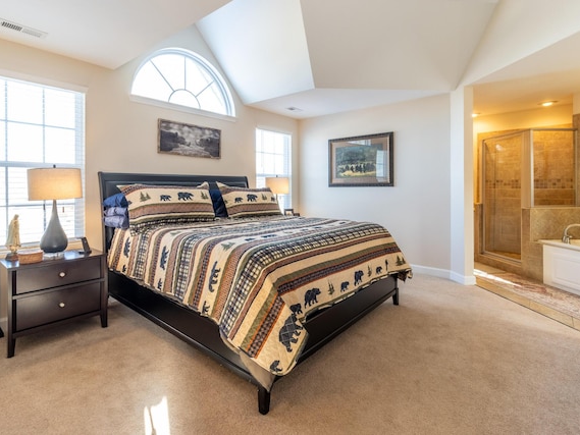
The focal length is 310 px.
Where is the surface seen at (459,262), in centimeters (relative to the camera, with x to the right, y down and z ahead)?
(210, 56, 402)

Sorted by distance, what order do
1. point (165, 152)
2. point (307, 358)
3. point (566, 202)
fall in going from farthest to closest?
1. point (566, 202)
2. point (165, 152)
3. point (307, 358)

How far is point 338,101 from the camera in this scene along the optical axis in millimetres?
4407

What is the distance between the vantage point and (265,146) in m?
5.02

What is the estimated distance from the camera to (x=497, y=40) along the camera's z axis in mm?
3297

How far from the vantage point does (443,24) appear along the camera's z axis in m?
3.26

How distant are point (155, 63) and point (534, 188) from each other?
205 inches

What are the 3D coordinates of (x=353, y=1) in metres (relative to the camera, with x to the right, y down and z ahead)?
(0.59, -2.03, 2.98)

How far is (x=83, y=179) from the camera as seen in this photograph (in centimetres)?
295

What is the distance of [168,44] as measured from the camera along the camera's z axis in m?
3.57

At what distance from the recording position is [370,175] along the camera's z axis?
15.8ft

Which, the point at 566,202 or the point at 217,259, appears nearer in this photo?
the point at 217,259

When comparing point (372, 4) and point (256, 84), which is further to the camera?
point (256, 84)

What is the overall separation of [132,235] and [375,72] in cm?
319

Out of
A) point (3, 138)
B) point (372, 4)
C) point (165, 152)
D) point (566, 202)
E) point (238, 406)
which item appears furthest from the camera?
point (566, 202)

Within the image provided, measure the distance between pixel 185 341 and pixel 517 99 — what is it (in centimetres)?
502

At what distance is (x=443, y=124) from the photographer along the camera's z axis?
4.16 meters

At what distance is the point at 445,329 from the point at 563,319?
3.79 ft

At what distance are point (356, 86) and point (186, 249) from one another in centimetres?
294

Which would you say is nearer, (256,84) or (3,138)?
(3,138)

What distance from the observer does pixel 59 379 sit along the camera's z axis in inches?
72.9

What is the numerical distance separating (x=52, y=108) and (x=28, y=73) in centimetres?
30

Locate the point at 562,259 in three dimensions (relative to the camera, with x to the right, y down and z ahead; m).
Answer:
(3.14, 0.48, 3.78)
